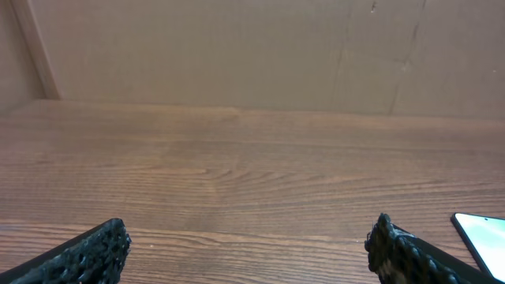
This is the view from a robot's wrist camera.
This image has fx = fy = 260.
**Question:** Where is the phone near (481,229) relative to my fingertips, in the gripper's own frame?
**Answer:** 0.275 m right, 0.156 m down and 0.158 m forward

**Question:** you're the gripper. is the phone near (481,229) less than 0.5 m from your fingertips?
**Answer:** yep

